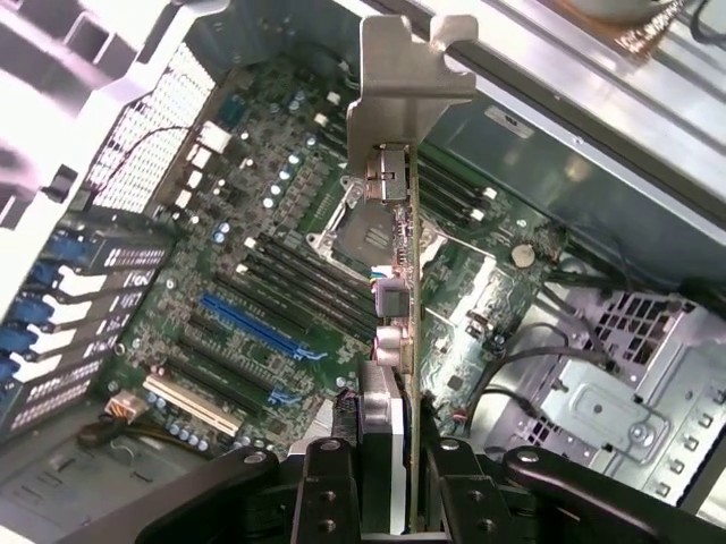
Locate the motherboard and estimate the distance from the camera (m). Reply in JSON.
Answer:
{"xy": [284, 261], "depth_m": 0.367}

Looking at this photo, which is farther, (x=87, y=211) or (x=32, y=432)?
(x=32, y=432)

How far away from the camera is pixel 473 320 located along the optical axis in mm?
376

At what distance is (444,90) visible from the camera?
0.101 metres

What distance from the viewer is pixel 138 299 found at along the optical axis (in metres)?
0.366

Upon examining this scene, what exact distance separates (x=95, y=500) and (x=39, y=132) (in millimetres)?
303

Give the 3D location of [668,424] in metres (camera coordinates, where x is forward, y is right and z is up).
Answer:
(0.307, 0.213, -0.103)

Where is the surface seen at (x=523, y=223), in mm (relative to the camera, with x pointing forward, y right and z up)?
(377, 137, 45)

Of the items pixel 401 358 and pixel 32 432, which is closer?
pixel 401 358

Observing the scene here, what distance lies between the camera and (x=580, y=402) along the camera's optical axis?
12.00 inches

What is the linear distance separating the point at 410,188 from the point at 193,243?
0.954ft

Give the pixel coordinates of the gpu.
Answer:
[399,283]

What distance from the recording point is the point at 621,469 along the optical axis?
0.308 m

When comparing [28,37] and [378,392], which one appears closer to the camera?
[378,392]

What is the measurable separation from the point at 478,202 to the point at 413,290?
0.257 meters

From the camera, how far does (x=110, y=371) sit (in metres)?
0.375

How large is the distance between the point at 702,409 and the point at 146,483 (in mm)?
397

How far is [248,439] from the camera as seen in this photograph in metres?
0.375

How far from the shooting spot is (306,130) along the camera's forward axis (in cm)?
36.9
